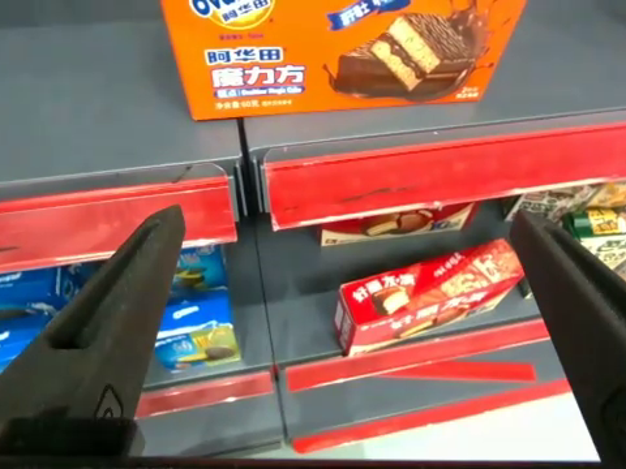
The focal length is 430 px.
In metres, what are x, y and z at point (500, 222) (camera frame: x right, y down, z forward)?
(0.321, -0.021, 0.719)

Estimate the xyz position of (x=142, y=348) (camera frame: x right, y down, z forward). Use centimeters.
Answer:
(-3.8, 2.5, 9.5)

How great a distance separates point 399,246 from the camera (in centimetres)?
69.1

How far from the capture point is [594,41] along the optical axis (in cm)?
31.9

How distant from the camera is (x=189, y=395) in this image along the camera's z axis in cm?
57.6

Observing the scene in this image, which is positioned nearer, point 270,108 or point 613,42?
point 270,108

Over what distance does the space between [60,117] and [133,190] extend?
2.74 inches

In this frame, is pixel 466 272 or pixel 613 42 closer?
pixel 613 42

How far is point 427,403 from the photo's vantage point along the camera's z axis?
92.7 cm

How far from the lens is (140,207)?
0.793ft

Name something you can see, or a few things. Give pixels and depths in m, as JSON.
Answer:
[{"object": "orange box", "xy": [335, 52], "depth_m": 0.234}]

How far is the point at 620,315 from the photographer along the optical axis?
0.085 metres

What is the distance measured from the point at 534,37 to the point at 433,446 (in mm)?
942

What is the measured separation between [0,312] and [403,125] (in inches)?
20.23

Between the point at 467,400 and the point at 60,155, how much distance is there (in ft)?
3.109

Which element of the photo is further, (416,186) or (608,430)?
(416,186)

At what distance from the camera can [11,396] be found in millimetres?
66

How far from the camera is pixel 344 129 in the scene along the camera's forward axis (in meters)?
0.258
